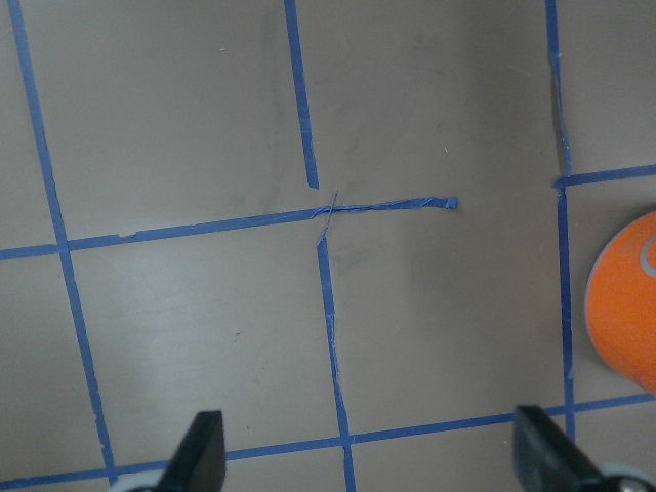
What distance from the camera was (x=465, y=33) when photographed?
1.422 ft

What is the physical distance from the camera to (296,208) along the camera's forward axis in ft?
1.484

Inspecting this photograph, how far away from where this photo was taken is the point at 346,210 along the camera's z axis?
45.5cm

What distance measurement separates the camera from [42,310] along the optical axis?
1.499ft

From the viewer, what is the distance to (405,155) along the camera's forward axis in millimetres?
449

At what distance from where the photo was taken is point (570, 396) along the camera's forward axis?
0.495m

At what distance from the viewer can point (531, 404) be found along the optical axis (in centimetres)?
49.5

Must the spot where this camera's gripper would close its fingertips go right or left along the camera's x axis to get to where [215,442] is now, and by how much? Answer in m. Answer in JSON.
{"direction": "left", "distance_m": 0.045}

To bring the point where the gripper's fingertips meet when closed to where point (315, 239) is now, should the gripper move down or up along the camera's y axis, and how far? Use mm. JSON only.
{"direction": "up", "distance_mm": 63}

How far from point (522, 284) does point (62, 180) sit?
1.486 ft

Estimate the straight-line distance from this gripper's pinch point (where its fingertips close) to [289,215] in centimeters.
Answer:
31.1

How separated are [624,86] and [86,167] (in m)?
0.511

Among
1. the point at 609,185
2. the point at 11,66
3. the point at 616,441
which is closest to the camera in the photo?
the point at 11,66

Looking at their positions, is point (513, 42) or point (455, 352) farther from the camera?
point (455, 352)

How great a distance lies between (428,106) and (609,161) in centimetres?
18.5

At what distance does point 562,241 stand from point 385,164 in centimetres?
19.2

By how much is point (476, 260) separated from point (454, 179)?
0.273ft

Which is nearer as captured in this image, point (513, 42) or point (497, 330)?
point (513, 42)

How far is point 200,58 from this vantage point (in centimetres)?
42.7

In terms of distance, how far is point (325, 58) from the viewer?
43.2 centimetres

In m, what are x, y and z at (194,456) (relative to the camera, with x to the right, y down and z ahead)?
(-0.035, 0.053, 0.117)

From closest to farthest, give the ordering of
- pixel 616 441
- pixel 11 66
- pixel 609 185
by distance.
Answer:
pixel 11 66 < pixel 609 185 < pixel 616 441

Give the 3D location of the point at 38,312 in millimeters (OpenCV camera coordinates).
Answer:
(-287, 67, 457)

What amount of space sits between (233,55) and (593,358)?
0.466 m

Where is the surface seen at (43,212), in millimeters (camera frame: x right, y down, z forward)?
(-272, -28, 442)

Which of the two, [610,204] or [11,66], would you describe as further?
[610,204]

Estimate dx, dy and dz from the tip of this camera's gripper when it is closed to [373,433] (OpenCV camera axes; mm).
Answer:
(30, 138, 333)
